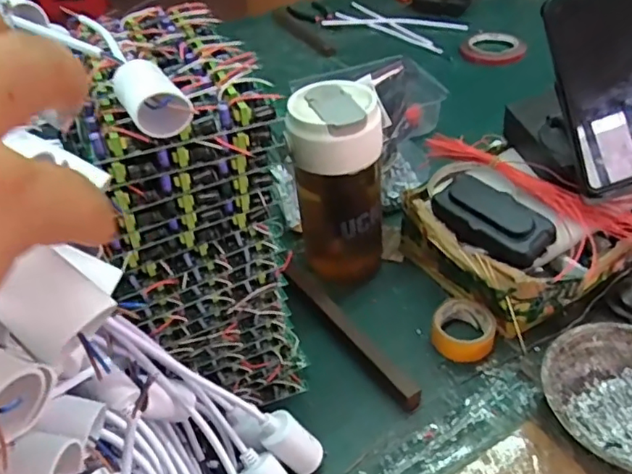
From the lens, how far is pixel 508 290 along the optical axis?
47.9 cm

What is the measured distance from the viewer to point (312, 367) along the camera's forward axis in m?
0.49

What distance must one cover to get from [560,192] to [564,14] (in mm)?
151

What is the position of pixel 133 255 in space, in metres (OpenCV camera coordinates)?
(-0.110, 0.011, 0.340)

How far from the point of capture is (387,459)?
16.77 inches

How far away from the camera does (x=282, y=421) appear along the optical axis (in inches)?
15.51

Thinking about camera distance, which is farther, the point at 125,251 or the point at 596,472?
the point at 596,472

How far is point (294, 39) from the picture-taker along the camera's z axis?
43.35 inches

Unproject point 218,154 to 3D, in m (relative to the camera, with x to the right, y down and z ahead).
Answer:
(-0.056, -0.048, 0.326)

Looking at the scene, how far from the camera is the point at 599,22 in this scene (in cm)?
45.1

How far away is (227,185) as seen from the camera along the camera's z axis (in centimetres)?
34.4

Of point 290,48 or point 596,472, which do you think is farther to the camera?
point 290,48

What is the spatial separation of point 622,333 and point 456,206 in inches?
6.68

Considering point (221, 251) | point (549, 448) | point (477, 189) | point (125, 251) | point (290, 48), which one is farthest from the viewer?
point (290, 48)

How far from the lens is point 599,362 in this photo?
1.525 feet

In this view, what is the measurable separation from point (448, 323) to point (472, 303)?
34mm

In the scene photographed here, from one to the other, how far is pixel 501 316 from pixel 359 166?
0.593ft

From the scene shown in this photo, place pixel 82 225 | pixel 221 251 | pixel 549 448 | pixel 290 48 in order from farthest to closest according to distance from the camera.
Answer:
pixel 290 48, pixel 549 448, pixel 221 251, pixel 82 225

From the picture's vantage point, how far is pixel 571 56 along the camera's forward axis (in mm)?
447

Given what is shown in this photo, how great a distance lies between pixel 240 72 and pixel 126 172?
0.311 feet

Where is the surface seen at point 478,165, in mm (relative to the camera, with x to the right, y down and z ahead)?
(165, -72, 569)

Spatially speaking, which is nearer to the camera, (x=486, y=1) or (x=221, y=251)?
(x=221, y=251)

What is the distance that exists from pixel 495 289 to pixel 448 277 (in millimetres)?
62
